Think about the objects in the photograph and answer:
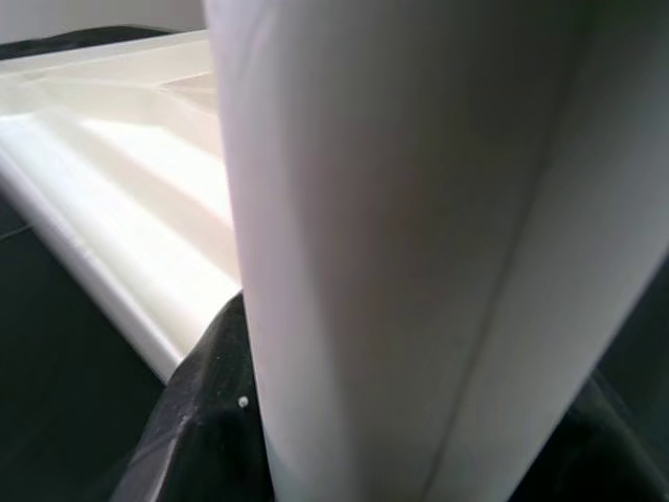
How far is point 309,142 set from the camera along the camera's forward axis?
47 mm

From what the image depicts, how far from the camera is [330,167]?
4.7 cm

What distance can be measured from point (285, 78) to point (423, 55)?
1.4 cm

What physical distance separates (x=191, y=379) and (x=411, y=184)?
41 millimetres

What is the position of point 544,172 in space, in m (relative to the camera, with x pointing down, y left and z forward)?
(-0.008, -0.022, 0.043)

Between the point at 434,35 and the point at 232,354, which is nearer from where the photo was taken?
the point at 434,35

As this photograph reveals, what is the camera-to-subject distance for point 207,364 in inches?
2.42

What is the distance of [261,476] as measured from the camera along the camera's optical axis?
6.2cm

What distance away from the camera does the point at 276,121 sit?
0.048 metres

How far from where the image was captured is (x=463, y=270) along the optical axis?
48 millimetres

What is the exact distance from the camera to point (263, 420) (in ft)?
0.201

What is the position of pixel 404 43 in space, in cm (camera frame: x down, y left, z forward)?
(-1.9, -0.7, 4.0)

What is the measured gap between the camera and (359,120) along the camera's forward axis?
0.044 meters

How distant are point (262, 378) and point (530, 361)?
0.121 feet

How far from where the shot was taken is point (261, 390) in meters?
0.060

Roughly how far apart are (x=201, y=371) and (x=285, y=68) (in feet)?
0.140

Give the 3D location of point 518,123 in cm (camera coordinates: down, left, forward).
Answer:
(-1.2, -1.8, 4.1)

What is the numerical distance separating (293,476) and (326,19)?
0.059 meters

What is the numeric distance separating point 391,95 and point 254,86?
0.050 ft

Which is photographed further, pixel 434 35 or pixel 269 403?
pixel 269 403
